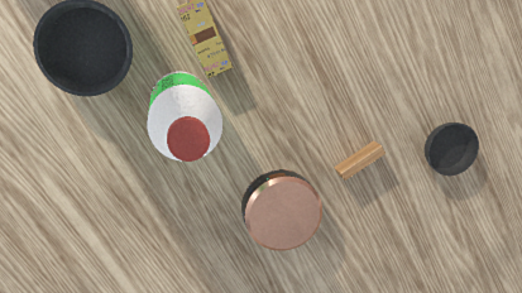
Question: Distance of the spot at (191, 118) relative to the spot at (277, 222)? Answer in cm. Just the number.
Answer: 21.8

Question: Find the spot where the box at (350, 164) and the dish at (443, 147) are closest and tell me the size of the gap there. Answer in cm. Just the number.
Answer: 5.0

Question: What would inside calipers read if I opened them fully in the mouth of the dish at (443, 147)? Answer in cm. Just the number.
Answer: 5.8

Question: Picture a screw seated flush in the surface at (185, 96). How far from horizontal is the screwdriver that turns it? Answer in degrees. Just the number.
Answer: 26

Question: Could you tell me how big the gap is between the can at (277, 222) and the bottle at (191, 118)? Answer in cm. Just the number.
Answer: 8.6

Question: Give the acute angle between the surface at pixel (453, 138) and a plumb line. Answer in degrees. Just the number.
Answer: 90

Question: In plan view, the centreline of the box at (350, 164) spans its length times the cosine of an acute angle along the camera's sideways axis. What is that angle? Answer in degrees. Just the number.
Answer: 32

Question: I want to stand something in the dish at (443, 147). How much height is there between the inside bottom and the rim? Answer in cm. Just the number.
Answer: 1.6

